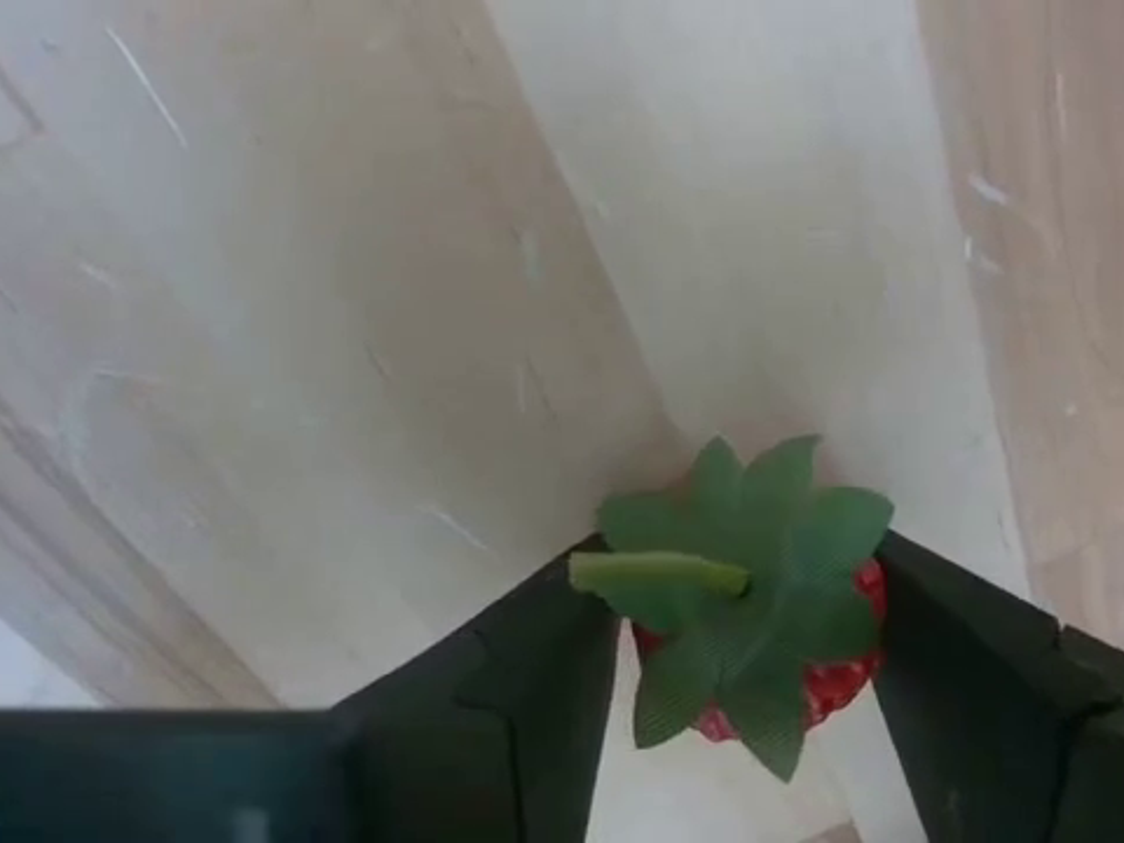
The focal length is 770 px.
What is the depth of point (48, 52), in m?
0.07
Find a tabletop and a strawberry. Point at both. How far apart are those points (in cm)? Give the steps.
Tabletop: at (265, 352), depth ≈ 8.8 cm
Strawberry: at (738, 614), depth ≈ 8.6 cm
Offset in the image plane ≈ 6.2 cm
Depth offset = 8.8 - 8.6 = 0.2 cm
Distance = √(offset in the image plane² + depth offset²) = √(6.2² + 0.2²) = 6.2 cm
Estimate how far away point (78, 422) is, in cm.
8.7
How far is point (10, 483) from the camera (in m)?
0.09
